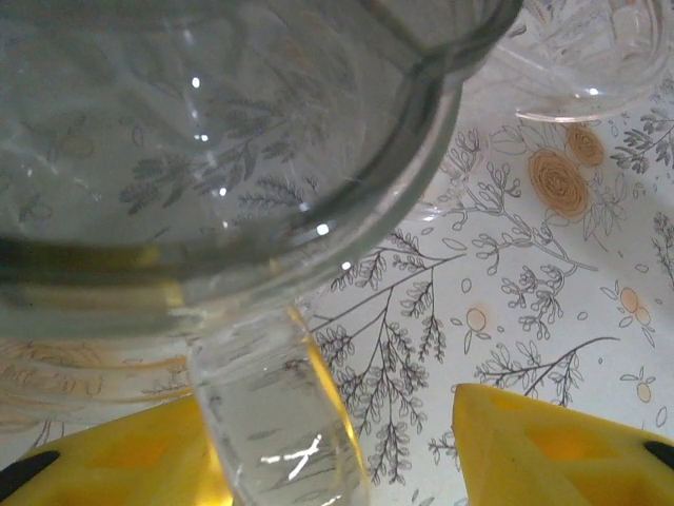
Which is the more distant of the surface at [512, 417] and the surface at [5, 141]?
The surface at [5, 141].

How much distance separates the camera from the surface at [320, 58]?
17.5 cm.

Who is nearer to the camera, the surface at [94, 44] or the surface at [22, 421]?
The surface at [22, 421].

